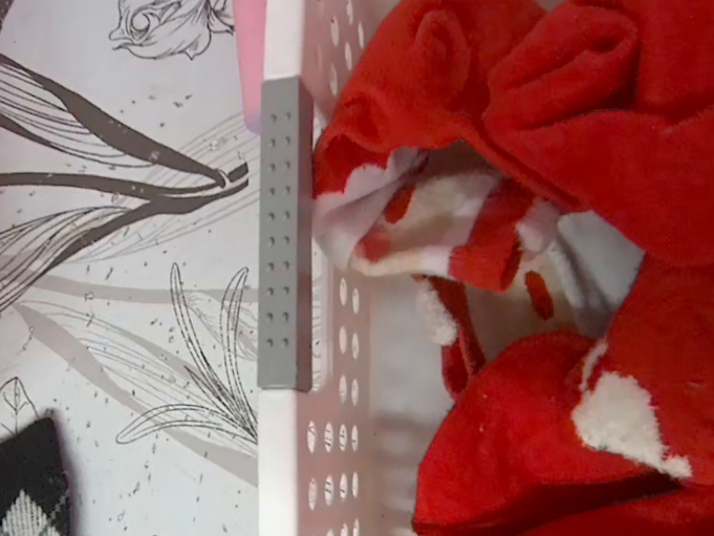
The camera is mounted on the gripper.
Of point (102, 465) and point (541, 230), the lower depth value goes to point (541, 230).
distance from point (541, 230) to point (662, 333) is roughly 3.9 cm
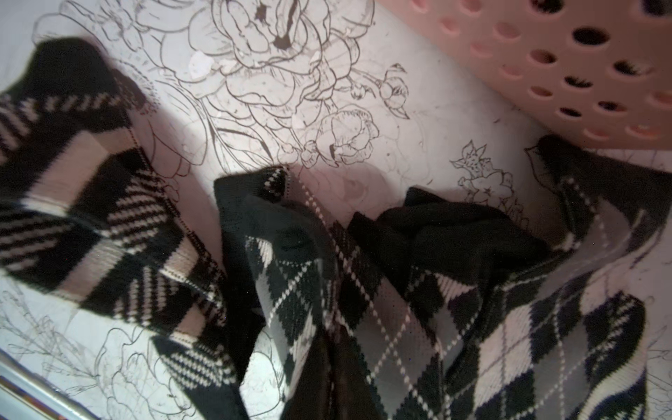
Of point (417, 293) and point (312, 183), the lower depth value goes to point (417, 293).
distance from point (65, 37) to point (318, 56) is roughly 12.9 cm
